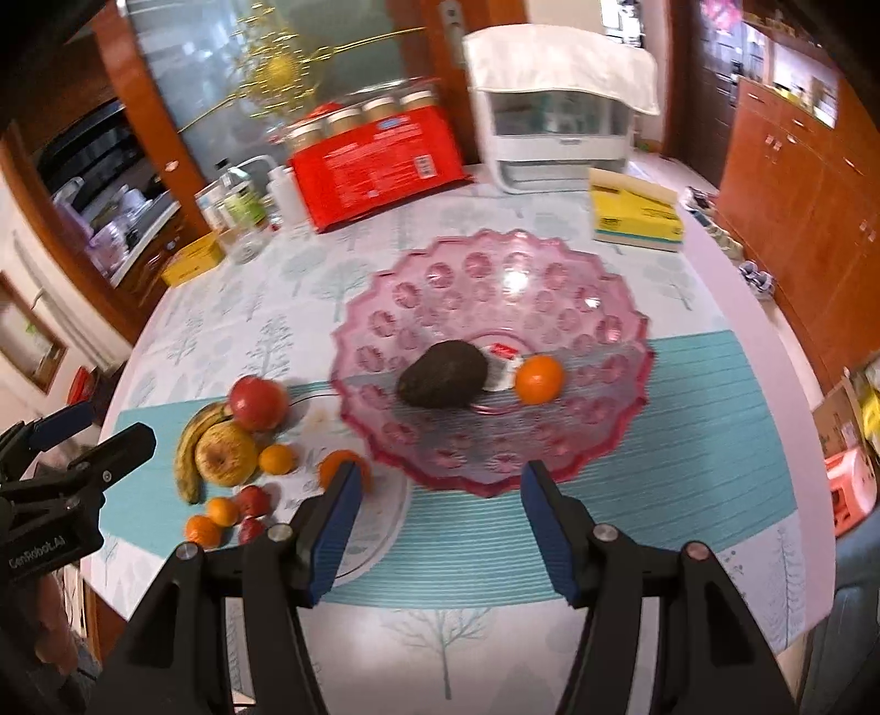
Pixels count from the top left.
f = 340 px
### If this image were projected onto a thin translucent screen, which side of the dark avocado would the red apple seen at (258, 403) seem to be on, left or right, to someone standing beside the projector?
left

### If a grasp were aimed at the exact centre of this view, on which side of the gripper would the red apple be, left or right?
left

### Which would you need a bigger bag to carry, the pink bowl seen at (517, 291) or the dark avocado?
the pink bowl

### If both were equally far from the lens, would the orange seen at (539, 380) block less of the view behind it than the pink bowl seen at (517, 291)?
yes

